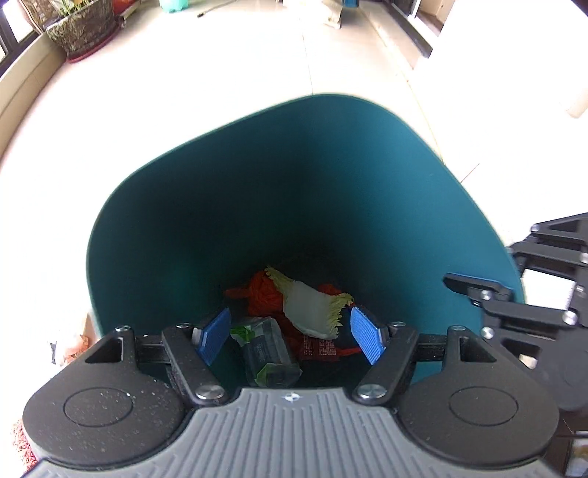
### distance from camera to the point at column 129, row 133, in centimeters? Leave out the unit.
50.9

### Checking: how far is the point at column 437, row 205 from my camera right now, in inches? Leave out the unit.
7.1

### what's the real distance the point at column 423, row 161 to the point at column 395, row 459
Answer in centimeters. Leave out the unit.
18.2

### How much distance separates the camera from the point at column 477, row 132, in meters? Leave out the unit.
0.417

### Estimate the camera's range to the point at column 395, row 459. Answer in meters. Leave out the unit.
0.037

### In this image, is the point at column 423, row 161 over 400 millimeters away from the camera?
no

